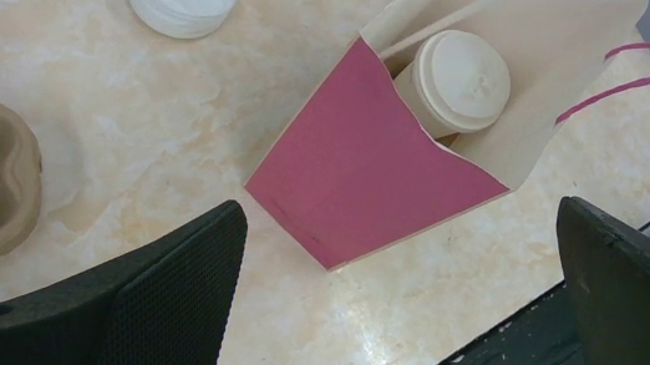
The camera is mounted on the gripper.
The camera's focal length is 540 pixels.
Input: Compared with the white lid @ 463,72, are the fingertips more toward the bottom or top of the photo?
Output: bottom
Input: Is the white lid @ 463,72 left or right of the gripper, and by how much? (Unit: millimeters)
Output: right by 52
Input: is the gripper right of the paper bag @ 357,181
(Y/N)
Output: Y
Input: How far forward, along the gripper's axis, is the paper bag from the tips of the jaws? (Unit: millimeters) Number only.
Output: 116
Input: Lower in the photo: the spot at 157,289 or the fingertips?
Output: the spot at 157,289
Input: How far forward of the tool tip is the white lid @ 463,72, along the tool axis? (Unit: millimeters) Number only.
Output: 251
